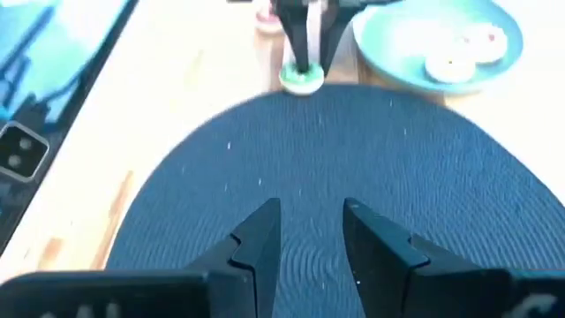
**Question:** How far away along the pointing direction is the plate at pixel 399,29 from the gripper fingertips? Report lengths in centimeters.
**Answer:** 28.4cm

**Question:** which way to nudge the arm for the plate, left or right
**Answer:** right

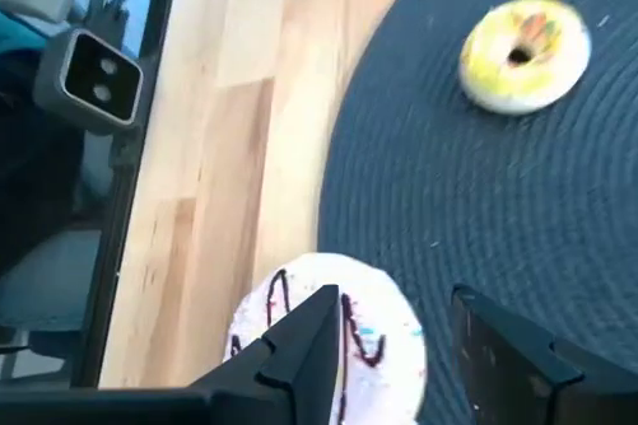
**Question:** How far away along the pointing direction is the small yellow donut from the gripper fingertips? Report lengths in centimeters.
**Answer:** 8.0cm

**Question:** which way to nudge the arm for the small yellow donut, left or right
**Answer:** right

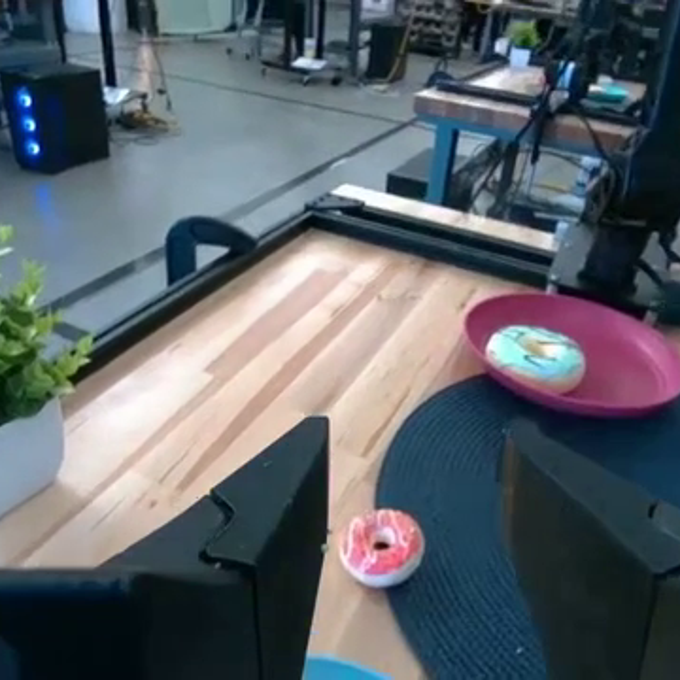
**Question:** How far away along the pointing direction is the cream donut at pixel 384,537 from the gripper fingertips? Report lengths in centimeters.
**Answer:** 20.8cm

